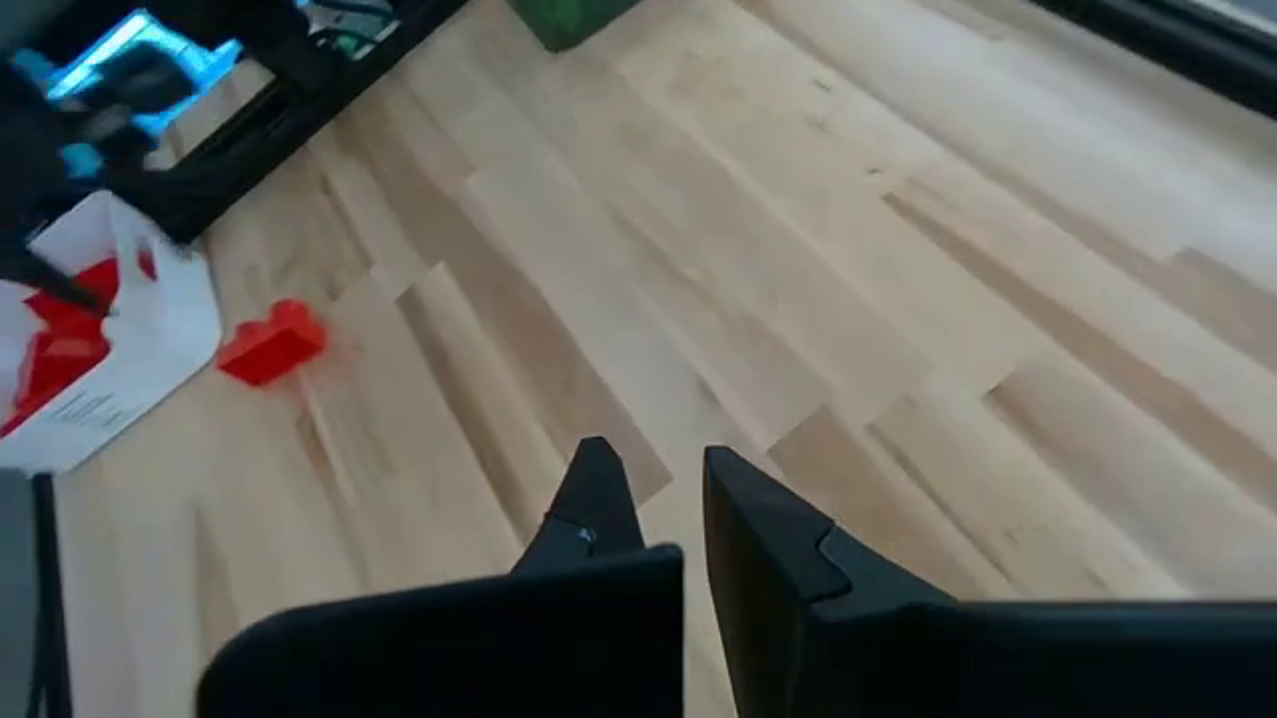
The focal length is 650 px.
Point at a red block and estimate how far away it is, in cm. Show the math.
Pixel: (272, 346)
Edge pixels: (228, 371), (314, 317)
Span in the image = √((314 − 228)² + (371 − 317)²) = 102 px
Real span ≈ 7.0 cm
Depth = focal length × real span ÷ span in the image = 650 × 7.0 ÷ 102 = 44.6 cm
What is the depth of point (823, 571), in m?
0.068
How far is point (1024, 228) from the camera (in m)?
0.316
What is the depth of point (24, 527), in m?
0.491
